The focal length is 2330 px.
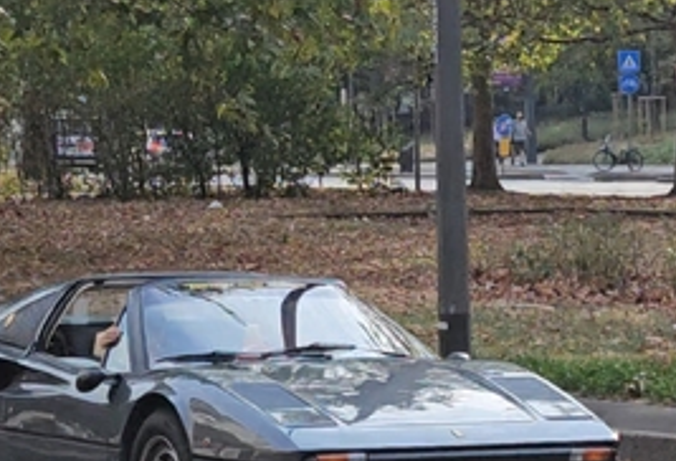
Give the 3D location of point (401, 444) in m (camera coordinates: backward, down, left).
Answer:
(-9.49, 0.87, -0.26)

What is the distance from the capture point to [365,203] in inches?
1500

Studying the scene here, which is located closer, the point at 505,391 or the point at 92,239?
the point at 505,391

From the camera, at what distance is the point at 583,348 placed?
54.6ft

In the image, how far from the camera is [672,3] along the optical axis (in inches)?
1596

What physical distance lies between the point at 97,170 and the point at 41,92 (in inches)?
72.1

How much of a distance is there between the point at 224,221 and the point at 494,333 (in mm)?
15274

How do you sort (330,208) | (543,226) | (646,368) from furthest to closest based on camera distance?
(330,208) > (543,226) > (646,368)

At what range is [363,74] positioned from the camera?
7523 centimetres

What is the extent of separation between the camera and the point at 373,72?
65.5m

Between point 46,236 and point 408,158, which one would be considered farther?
point 408,158

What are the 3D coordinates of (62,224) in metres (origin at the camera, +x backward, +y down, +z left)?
(-34.03, -0.09, 4.04)

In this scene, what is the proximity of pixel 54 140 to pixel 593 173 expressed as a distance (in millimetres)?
30468

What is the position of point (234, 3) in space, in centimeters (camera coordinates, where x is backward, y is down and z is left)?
(-2328, -227, 104)

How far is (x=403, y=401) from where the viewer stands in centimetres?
993

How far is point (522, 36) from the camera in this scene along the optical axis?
119ft

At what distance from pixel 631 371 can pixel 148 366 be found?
197 inches

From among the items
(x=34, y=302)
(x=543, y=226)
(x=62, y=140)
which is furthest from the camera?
(x=62, y=140)

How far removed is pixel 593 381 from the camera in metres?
14.5

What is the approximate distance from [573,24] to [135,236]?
10.0 metres

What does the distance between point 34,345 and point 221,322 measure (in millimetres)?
1116

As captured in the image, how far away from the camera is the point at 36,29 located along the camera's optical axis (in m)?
23.7

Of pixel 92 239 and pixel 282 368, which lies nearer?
pixel 282 368
